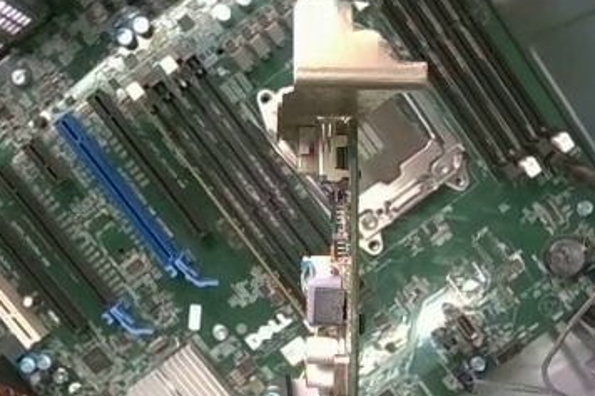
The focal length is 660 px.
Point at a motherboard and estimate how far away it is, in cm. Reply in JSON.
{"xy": [107, 221], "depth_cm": 33.9}
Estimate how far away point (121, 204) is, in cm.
33.1
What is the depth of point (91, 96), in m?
0.320
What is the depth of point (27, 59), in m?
0.327
